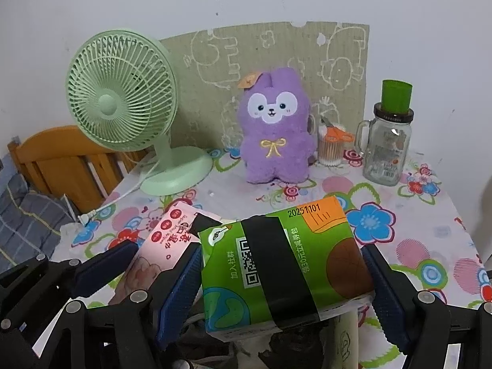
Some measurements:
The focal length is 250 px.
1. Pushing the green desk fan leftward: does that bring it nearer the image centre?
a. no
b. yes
a
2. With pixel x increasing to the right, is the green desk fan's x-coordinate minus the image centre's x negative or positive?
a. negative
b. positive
a
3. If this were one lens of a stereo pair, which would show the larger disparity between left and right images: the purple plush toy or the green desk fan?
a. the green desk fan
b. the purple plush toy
a
